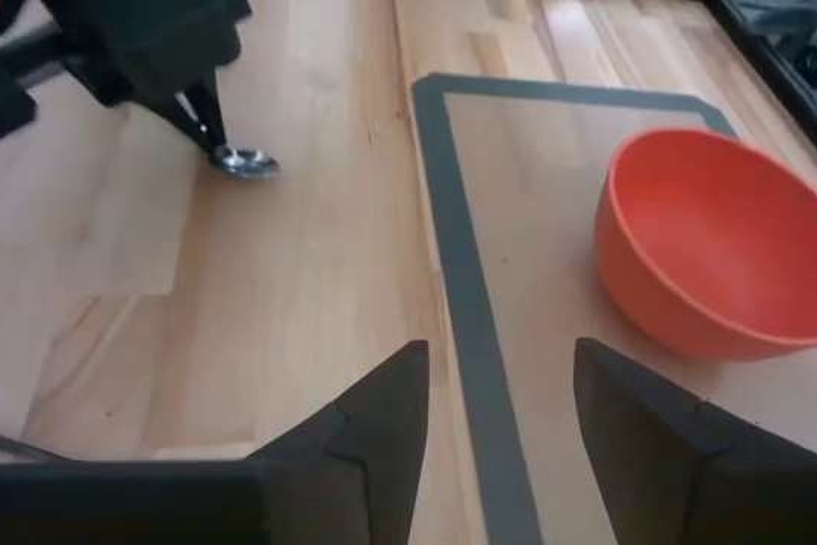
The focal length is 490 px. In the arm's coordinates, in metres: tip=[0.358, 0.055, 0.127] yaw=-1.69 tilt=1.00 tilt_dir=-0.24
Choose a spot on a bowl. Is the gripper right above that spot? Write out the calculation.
Bowl: pixel (730, 242)
Spot straight below the gripper: (428, 500)
Offset right in the picture ≈ 0.193 m
Offset up in the picture ≈ 0.160 m
Picture right, in the arm's axes = (cos(yaw), sin(yaw)) = (cos(-1.69), sin(-1.69)) = (-0.119, -0.993)
Picture up, in the arm's axes = (-sin(yaw), cos(yaw)) = (0.993, -0.119)
Move = offset right × picture right + offset up × picture up = 0.193 × (-0.119, -0.993) + 0.160 × (0.993, -0.119) = (0.136, -0.211) m
Target = tip + move = (0.358, 0.055) + (0.136, -0.211) = (0.494, -0.156) m
Distance to move = √(0.136² + (-0.211)²) = 0.251 m
Lined up (within 0.02 m)? 0.251 ≥ 0.02, so no
